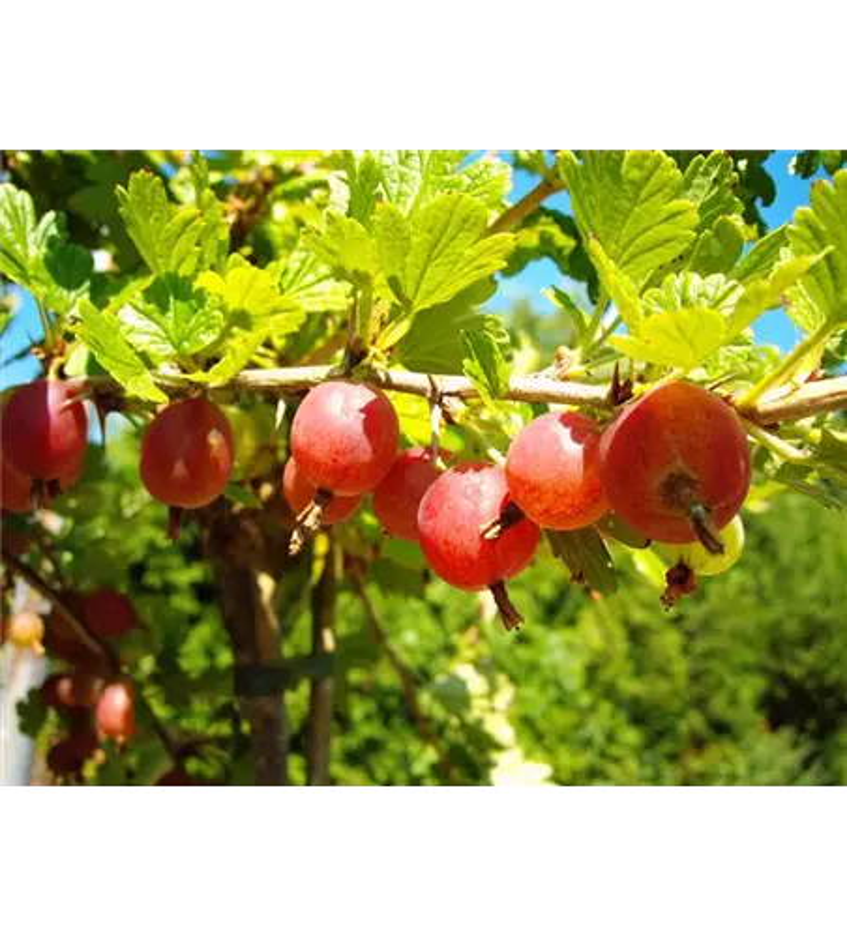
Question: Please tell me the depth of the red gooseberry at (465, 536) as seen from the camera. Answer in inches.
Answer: About 9.4 in

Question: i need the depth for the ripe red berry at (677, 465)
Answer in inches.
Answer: About 8.5 in

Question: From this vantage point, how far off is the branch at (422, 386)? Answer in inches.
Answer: About 10.1 in

